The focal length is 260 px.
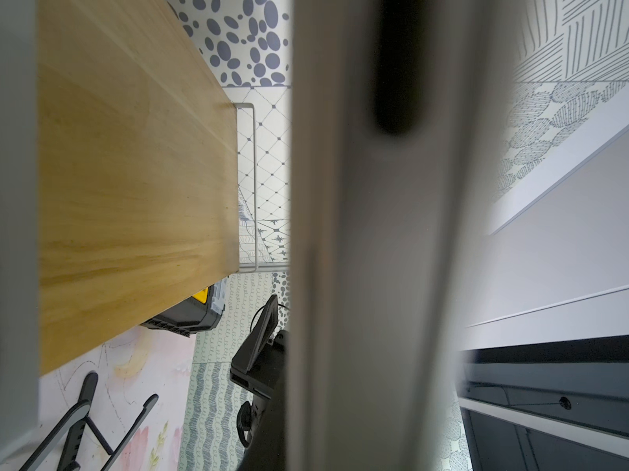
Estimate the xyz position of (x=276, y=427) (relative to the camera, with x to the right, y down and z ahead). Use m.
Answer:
(-0.009, 0.041, 0.061)

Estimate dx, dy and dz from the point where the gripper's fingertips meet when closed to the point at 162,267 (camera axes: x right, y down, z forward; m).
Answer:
(-0.100, -0.029, 0.077)

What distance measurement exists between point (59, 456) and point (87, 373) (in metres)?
0.117

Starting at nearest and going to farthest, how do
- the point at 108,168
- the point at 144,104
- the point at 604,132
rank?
the point at 108,168
the point at 144,104
the point at 604,132

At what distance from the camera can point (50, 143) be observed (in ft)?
0.325

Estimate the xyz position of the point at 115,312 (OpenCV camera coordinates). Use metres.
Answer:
(-0.098, 0.035, 0.132)

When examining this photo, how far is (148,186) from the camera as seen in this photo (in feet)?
0.519

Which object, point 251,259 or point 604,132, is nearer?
point 604,132

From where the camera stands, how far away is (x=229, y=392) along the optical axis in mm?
970

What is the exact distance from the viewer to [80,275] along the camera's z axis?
11.2 centimetres

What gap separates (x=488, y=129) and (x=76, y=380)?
2.264 feet

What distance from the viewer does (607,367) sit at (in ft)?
6.127

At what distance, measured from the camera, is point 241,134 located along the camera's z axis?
0.479 m

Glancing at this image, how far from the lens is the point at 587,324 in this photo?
5.067ft

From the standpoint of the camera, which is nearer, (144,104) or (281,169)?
(144,104)

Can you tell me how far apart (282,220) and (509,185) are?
597 millimetres

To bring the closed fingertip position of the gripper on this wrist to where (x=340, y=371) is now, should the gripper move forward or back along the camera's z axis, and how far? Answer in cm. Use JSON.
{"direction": "back", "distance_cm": 3.6}

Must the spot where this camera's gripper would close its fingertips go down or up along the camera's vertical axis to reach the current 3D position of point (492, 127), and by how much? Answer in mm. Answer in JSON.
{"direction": "up", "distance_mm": 70}

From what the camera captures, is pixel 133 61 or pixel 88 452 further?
pixel 88 452

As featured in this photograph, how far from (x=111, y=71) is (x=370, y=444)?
0.582 ft

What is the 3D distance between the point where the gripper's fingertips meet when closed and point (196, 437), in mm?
1095

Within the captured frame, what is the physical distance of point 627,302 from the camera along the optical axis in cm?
131.3

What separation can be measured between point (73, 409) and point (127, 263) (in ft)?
1.126

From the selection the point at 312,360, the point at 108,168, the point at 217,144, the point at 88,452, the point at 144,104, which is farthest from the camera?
the point at 88,452

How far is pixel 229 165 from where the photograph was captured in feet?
1.021

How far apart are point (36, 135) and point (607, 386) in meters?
3.072

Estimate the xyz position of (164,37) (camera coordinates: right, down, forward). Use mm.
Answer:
(-100, -125, 177)
